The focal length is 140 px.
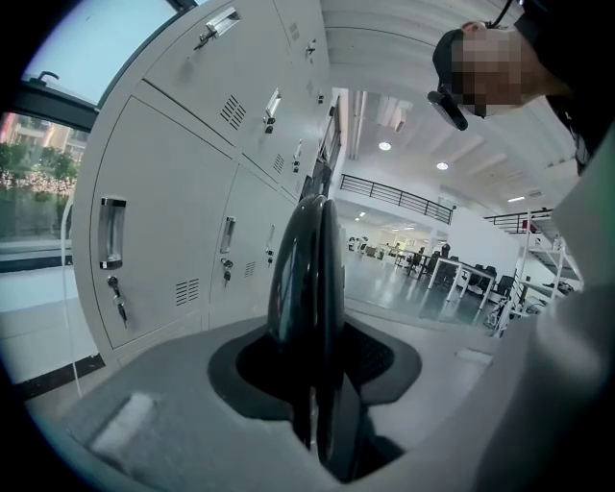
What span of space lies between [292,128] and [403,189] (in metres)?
7.759

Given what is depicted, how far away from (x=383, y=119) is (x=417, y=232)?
5.535 meters

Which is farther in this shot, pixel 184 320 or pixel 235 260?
pixel 235 260

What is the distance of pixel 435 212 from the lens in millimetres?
6042

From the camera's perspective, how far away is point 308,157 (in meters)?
0.808

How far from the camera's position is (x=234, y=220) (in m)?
0.392

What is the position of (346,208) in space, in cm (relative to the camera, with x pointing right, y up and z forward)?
(188.8, 180.6, 745.1)

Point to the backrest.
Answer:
[302,280]

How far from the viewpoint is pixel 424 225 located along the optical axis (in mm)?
6327

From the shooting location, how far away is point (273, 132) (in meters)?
0.409

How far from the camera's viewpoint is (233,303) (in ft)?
1.623

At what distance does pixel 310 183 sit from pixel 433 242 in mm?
7325

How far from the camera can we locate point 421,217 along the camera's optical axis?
6215 mm

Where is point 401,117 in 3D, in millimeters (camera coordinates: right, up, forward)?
(2907, 4006, 3365)

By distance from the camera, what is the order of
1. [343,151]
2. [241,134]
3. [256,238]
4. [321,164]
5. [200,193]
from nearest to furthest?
[200,193]
[241,134]
[256,238]
[321,164]
[343,151]

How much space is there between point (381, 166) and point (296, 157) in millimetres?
7582

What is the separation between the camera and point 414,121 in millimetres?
4111

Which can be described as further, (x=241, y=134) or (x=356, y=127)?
(x=356, y=127)
